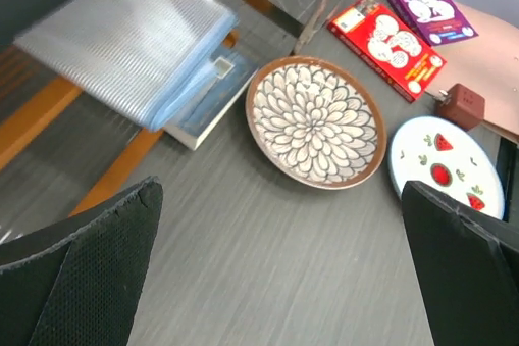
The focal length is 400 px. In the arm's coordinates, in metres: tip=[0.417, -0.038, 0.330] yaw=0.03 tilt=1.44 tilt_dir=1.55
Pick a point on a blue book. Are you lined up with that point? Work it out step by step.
Blue book: pixel (235, 68)
Going straight down, the gripper lands at: (185, 310)
Offset right in the picture ≈ 0.022 m
Offset up in the picture ≈ 0.287 m
Picture right, in the arm's axes = (cos(yaw), sin(yaw)) = (cos(0.03), sin(0.03)) = (1.000, 0.030)
Picture up, in the arm's axes = (-sin(yaw), cos(yaw)) = (-0.030, 1.000)
Move = offset right · picture right + offset up · picture up = 0.022 · (1.000, 0.030) + 0.287 · (-0.030, 1.000) = (0.013, 0.288) m
Target = tip + move = (0.417, -0.038) + (0.013, 0.288) = (0.430, 0.250) m
Distance to move = √(0.013² + 0.288²) = 0.288 m
Lined up (within 0.02 m)? 0.288 ≥ 0.02, so no
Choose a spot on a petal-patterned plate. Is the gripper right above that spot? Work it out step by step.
Petal-patterned plate: pixel (316, 121)
Going straight down, the gripper lands at: (185, 310)
Offset right in the picture ≈ 0.151 m
Offset up in the picture ≈ 0.256 m
Picture right, in the arm's axes = (cos(yaw), sin(yaw)) = (cos(0.03), sin(0.03)) = (1.000, 0.030)
Picture up, in the arm's axes = (-sin(yaw), cos(yaw)) = (-0.030, 1.000)
Move = offset right · picture right + offset up · picture up = 0.151 · (1.000, 0.030) + 0.256 · (-0.030, 1.000) = (0.143, 0.261) m
Target = tip + move = (0.417, -0.038) + (0.143, 0.261) = (0.560, 0.223) m
Distance to move = √(0.143² + 0.261²) = 0.298 m
Lined up (within 0.02 m)? 0.298 ≥ 0.02, so no
